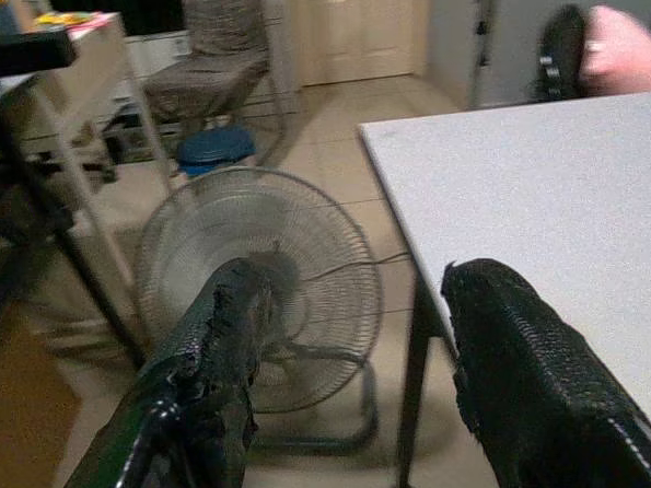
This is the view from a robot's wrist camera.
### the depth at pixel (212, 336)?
Close to 6.9 centimeters.

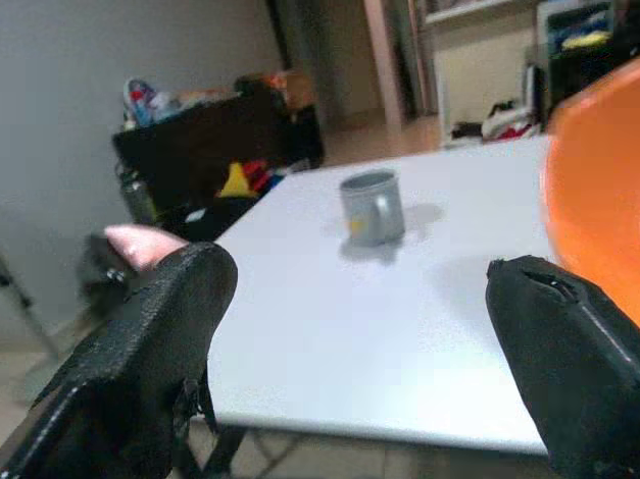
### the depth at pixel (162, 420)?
Close to 6.6 centimeters.

